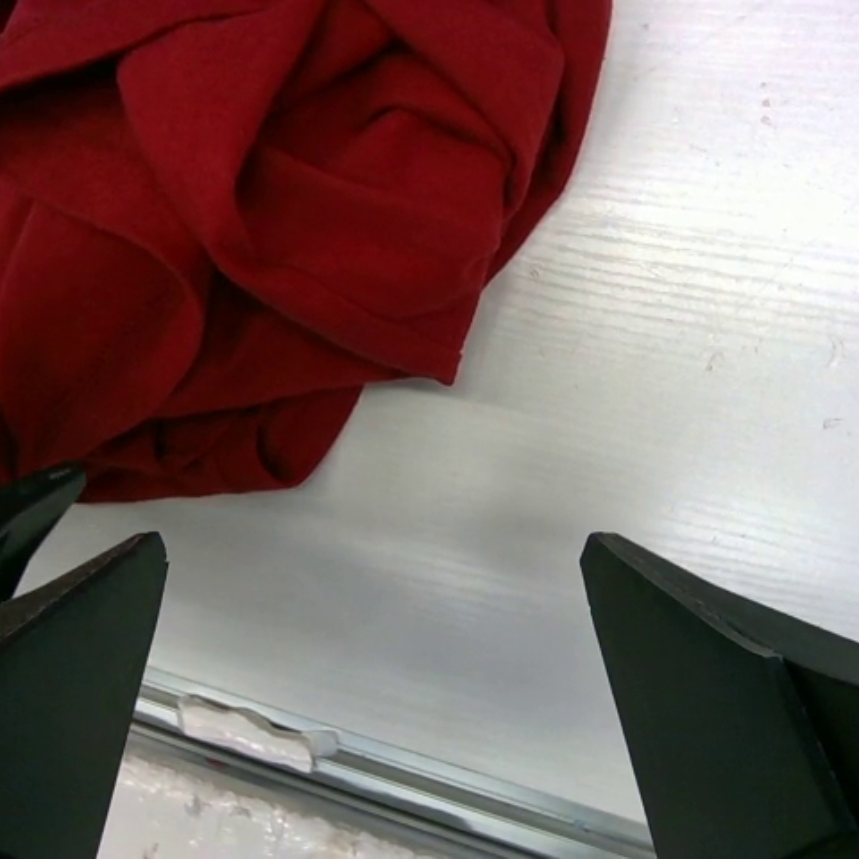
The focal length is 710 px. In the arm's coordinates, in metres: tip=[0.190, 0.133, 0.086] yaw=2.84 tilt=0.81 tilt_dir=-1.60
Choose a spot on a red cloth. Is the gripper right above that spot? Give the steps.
Red cloth: at (212, 215)
Spot straight below the gripper: (450, 487)
Gap right in the image ≈ -0.045 m
Gap up in the image ≈ 0.077 m
Image right, in the arm's axes = (cos(yaw), sin(yaw)) = (cos(2.84), sin(2.84)) = (-0.955, 0.297)
Image up, in the arm's axes = (-sin(yaw), cos(yaw)) = (-0.297, -0.955)
Move = gap right × image right + gap up × image up = -0.045 × (-0.955, 0.297) + 0.077 × (-0.297, -0.955) = (0.020, -0.087) m
Goal = tip + move = (0.190, 0.133) + (0.020, -0.087) = (0.210, 0.046) m
Length of the move = √(0.020² + (-0.087)²) = 0.089 m
Lined up (within 0.02 m)? 0.089 ≥ 0.02, so no
